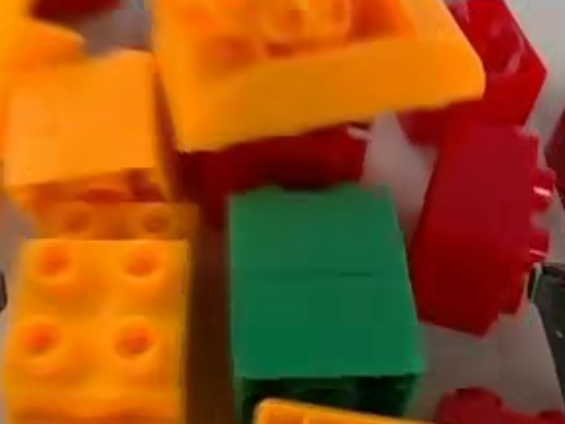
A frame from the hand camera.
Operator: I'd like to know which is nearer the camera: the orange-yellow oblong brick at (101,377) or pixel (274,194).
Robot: the orange-yellow oblong brick at (101,377)
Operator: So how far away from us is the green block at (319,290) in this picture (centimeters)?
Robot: 12.8 cm
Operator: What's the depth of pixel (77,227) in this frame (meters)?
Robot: 0.142 m
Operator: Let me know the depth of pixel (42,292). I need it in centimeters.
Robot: 12.5 cm
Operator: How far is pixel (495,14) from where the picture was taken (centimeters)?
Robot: 17.6 cm
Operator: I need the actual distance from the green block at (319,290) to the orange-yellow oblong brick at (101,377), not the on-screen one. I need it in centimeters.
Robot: 3.8 cm
